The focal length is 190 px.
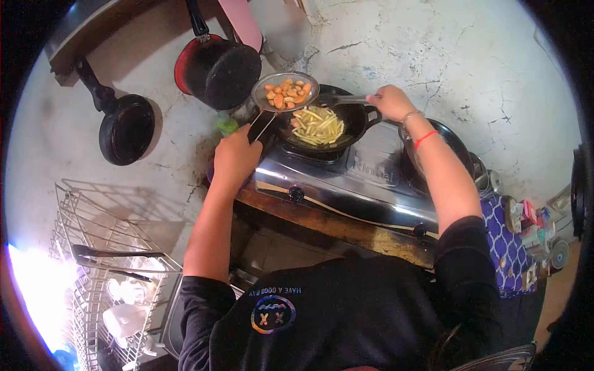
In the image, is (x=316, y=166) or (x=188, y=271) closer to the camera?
(x=188, y=271)

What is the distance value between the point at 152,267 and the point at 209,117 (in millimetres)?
510

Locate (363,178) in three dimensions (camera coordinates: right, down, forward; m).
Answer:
(0.196, -0.042, 0.536)

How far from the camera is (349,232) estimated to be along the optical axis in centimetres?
57.6

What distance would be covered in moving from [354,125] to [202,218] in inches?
18.88

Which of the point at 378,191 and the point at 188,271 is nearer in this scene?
the point at 188,271

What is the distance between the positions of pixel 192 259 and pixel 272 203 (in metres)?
0.40

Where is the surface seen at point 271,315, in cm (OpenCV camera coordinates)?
(-3.2, 15.8, 20.6)

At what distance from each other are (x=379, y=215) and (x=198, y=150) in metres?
0.65

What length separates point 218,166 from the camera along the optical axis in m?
0.29

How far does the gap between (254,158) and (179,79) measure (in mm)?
335

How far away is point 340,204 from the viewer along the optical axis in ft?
1.81

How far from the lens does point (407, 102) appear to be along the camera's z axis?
0.30 m

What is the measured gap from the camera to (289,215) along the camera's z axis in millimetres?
627

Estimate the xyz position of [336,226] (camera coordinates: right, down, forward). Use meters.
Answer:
(0.125, 0.105, 0.582)

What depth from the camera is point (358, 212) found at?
0.55 meters

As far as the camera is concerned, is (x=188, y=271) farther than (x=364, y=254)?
No

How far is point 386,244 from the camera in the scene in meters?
0.57

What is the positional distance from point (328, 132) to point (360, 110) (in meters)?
0.13

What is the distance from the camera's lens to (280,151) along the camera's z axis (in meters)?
0.58

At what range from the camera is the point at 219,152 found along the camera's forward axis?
30.2 cm
